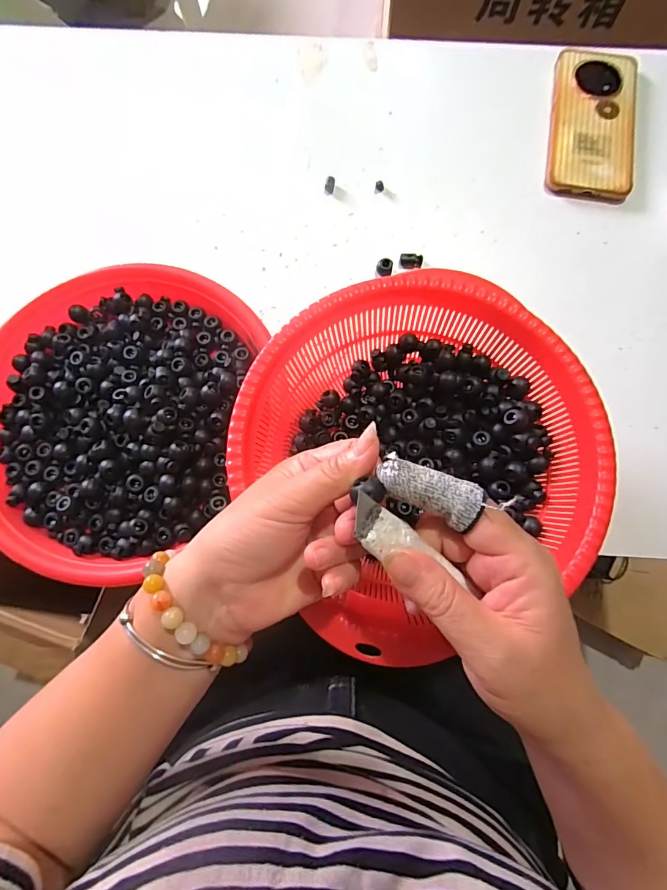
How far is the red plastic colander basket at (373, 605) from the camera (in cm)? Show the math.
Edge pixels: (420, 269), (420, 665)
Real span across the line of sight ≈ 28.8 cm
Apparent span = 665 - 269 = 396 px
Focal length ≈ 430 px
Distance = focal length · real span / apparent span = 430 · 28.8 / 396 = 31.3 cm
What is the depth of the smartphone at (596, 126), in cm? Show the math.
Edge pixels: (599, 52), (586, 200)
Real span across the line of sight ≈ 14.5 cm
Apparent span = √((599 - 586)² + (200 - 52)²) = 149 px
Distance = focal length · real span / apparent span = 430 · 14.5 / 149 = 41.8 cm
